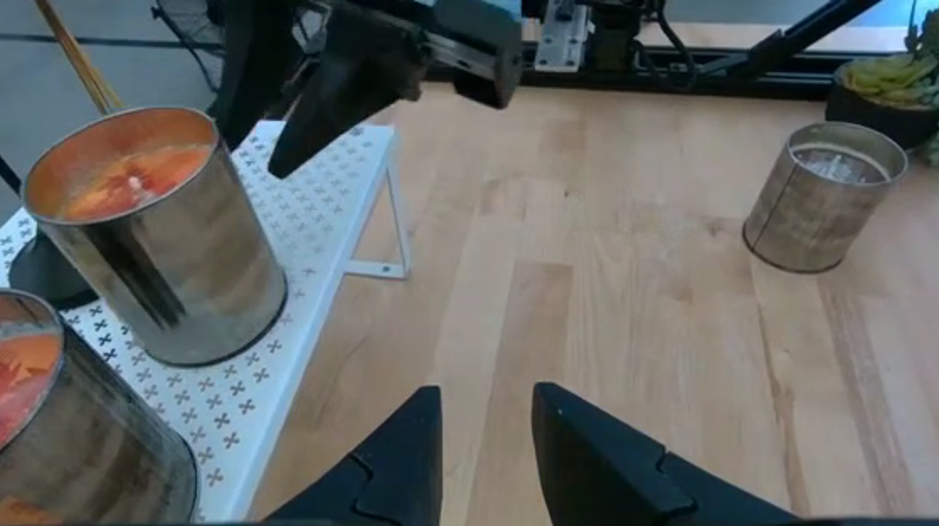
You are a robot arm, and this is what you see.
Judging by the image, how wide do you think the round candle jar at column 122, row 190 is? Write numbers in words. seven centimetres
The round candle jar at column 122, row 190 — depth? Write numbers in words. twenty-two centimetres
